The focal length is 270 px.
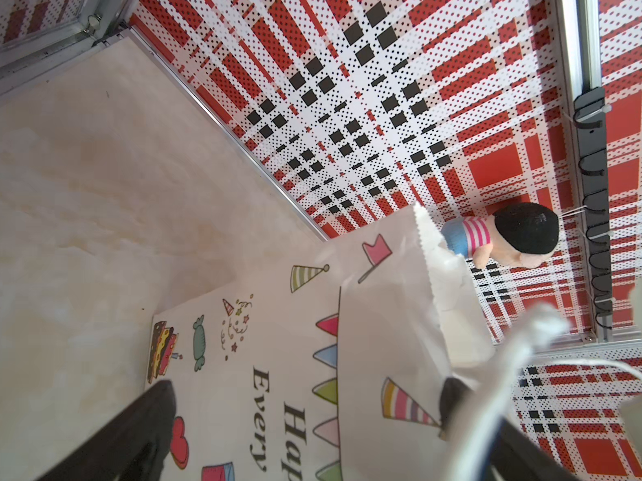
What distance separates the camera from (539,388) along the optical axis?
2.772 feet

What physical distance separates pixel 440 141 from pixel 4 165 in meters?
0.543

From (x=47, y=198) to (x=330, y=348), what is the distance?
0.279m

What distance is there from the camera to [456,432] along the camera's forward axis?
0.274ft

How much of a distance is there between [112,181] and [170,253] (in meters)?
0.091

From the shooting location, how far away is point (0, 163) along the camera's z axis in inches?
8.27

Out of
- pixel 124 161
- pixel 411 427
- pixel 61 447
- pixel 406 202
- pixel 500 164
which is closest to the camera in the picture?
pixel 411 427

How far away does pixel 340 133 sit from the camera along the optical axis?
0.488 metres

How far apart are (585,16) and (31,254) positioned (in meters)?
0.584

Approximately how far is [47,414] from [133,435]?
0.203m

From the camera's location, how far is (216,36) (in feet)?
1.282

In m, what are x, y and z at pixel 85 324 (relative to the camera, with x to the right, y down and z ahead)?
(-0.202, 0.067, 0.224)

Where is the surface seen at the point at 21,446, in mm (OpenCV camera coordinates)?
(-204, 131, 177)

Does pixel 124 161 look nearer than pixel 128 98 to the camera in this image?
Yes

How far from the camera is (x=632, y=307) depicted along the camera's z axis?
0.717m

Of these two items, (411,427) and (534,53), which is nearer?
(411,427)

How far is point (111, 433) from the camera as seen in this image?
68 mm

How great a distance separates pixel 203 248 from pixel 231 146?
19.1 cm

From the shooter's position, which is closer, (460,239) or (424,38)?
(424,38)

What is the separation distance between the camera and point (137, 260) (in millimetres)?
275

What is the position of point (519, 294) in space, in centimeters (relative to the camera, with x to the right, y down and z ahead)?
(51.7, 13.3, 74.9)

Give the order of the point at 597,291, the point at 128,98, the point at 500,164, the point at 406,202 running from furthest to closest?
the point at 597,291
the point at 406,202
the point at 500,164
the point at 128,98

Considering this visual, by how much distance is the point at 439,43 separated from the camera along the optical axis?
0.373 meters
